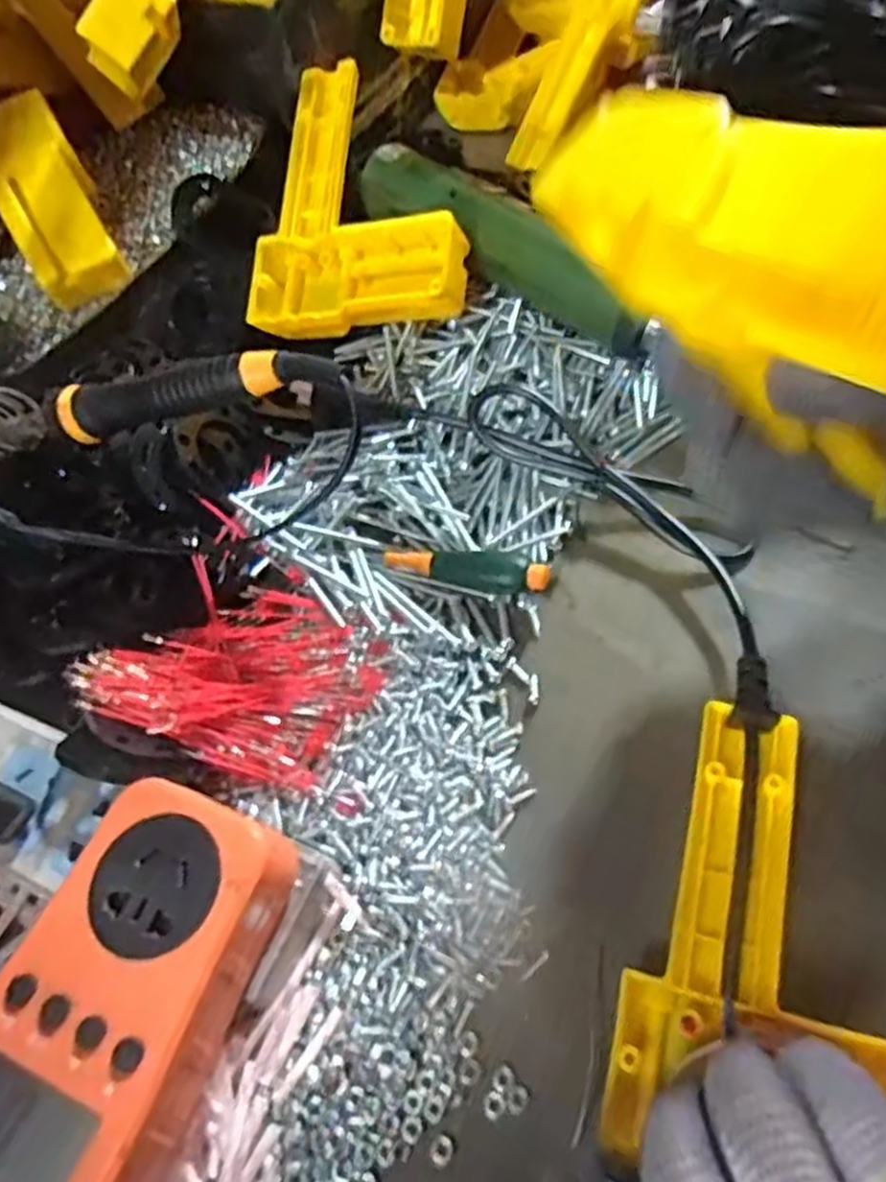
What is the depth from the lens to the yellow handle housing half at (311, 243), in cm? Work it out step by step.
Opposite edges: (346, 60), (346, 334)
True span across the line of sight ≈ 14.3 cm
Apparent span = 334 - 60 = 274 px
Focal length ≈ 760 px
Distance from the camera = focal length * true span / apparent span = 760 * 14.3 / 274 = 39.7 cm
